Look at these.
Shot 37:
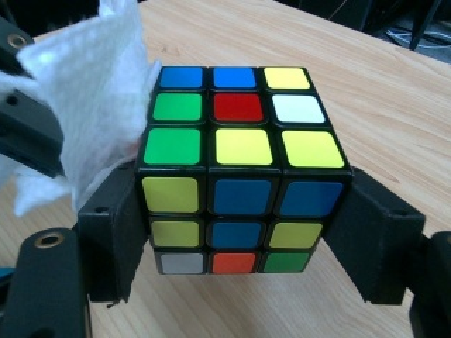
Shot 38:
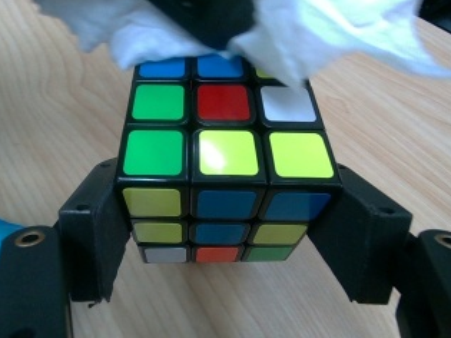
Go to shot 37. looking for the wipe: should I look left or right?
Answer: left
